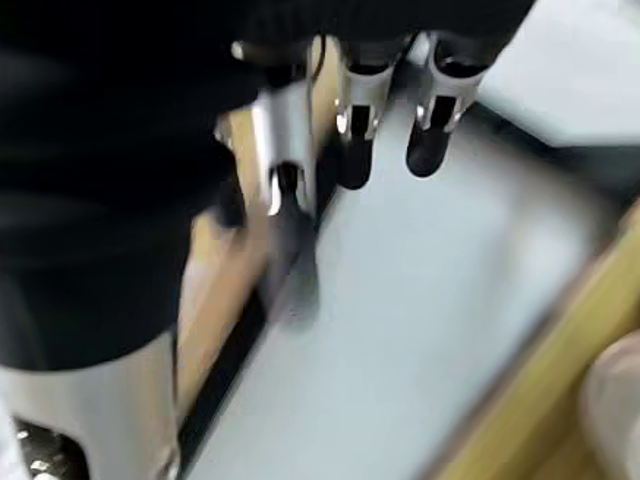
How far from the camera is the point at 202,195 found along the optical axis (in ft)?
0.188

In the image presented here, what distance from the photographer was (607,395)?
1.138 ft

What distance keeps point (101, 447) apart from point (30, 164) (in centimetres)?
4.3

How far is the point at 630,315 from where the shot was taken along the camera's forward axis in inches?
15.11

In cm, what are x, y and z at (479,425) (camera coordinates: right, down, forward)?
(13.9, 16.3, 40.7)

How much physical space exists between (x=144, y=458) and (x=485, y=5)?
0.285ft

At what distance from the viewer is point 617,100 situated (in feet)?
1.219

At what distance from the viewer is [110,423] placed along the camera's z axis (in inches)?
2.37

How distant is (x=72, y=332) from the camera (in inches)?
2.02

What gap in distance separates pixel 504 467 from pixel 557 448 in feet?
0.156

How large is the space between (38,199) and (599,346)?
43.9 centimetres

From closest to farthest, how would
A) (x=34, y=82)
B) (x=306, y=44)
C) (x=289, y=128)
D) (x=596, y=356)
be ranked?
(x=34, y=82), (x=306, y=44), (x=289, y=128), (x=596, y=356)

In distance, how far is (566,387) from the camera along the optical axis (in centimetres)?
39.9

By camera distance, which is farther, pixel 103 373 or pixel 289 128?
pixel 289 128

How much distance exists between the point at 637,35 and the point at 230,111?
0.409 m

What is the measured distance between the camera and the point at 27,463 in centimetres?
6.1

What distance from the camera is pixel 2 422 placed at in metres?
0.426

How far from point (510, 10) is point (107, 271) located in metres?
0.070

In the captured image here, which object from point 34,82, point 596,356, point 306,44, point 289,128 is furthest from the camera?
point 596,356

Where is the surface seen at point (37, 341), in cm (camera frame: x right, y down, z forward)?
(-3.4, 1.2, 5.1)

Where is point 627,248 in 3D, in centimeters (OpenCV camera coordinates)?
(23.3, 0.8, 37.6)

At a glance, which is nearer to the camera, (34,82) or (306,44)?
(34,82)

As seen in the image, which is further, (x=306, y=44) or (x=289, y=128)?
(x=289, y=128)
